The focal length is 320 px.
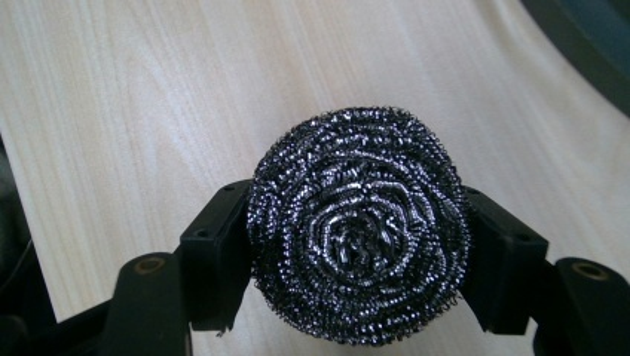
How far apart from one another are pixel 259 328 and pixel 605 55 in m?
0.173

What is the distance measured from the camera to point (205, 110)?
144 mm

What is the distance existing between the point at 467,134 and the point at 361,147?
93mm

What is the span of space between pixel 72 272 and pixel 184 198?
0.199 feet

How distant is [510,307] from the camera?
6.7 centimetres

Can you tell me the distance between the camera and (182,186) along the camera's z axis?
0.142m

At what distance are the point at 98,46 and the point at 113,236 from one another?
0.288 ft

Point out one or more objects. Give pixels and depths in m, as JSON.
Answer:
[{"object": "round steel-wool scourer", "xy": [360, 226], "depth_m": 0.062}]

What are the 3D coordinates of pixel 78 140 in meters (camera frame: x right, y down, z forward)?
(-0.108, -0.017, 0.146)

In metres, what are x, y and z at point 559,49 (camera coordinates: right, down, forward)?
(0.102, -0.053, 0.133)

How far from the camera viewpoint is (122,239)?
14.2cm

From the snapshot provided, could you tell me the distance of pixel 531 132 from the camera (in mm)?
135

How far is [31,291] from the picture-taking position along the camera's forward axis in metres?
0.239

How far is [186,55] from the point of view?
5.73 inches

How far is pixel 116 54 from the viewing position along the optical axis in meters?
0.148
